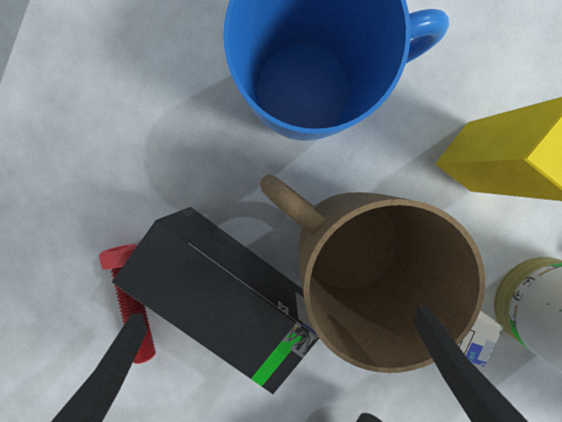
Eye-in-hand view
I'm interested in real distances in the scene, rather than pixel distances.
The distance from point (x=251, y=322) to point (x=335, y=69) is 16 cm.
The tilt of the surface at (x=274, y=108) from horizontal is 0°.
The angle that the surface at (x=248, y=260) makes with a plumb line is 0°.
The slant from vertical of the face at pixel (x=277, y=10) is 4°.
